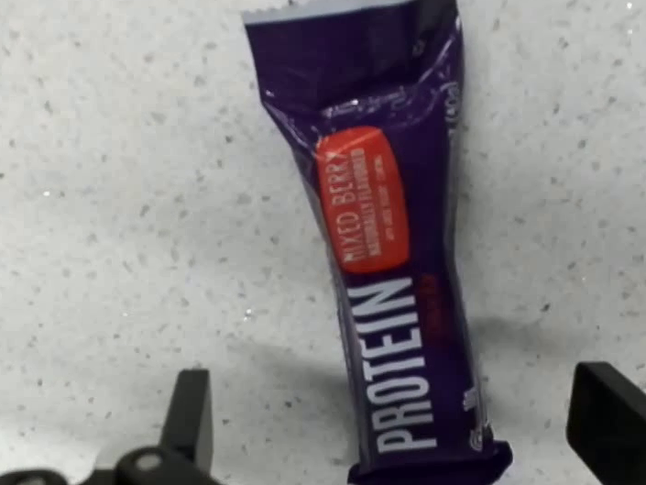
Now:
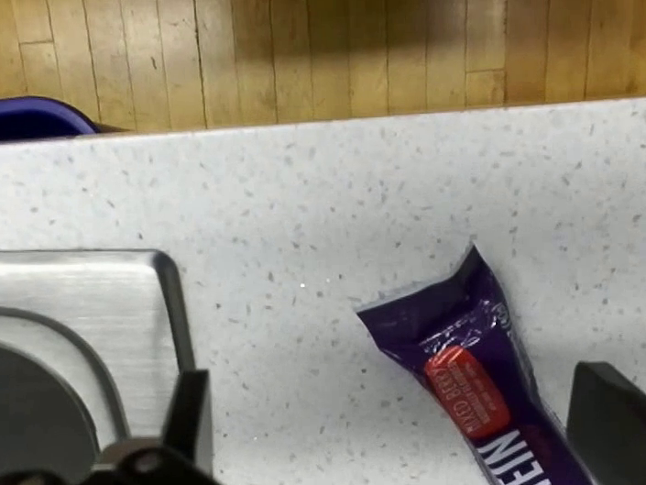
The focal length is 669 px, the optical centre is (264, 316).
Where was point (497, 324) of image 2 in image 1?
[439, 111]
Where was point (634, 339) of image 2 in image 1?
[594, 211]
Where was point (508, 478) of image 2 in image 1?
[373, 341]
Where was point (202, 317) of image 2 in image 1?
out of view
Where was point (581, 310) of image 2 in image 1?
[548, 146]
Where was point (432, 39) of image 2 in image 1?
out of view
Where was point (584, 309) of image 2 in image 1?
[552, 146]
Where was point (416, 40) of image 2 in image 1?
out of view
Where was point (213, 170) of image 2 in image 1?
out of view
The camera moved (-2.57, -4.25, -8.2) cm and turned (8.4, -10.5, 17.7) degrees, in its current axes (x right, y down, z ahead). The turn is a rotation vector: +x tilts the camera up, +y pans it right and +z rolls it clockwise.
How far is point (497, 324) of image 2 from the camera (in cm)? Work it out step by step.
In image 1: (439, 111)
Lens distortion: small
Corrected for the turn = (439, 111) rotated by (-8.4, 10.5, -17.7) degrees = (507, 142)
Shift in y = 142 − 324 = -182 px
Pixels from centre = 142 − 316 = -174 px
Depth = (focal length × move down − pixels from centre × move ahead) ÷ shift = (669 × (-4.25) − (-174) × (-8.2)) ÷ (-182) = (-2843.25 − 1426.8) ÷ (-182) = -4270.05 ÷ (-182) = 23.5 cm
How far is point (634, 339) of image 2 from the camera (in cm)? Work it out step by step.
In image 1: (594, 211)
Lens distortion: small
Corrected for the turn = (594, 211) rotated by (-8.4, 10.5, -17.7) degrees = (712, 180)
Shift in y = 180 − 339 = -159 px
Pixels from centre = 180 − 316 = -136 px
Depth = (focal length × move down − pixels from centre × move ahead) ÷ shift = (669 × (-4.25) − (-136) × (-8.2)) ÷ (-159) = (-2843.25 − 1115.2) ÷ (-159) = -3958.45 ÷ (-159) = 24.9 cm
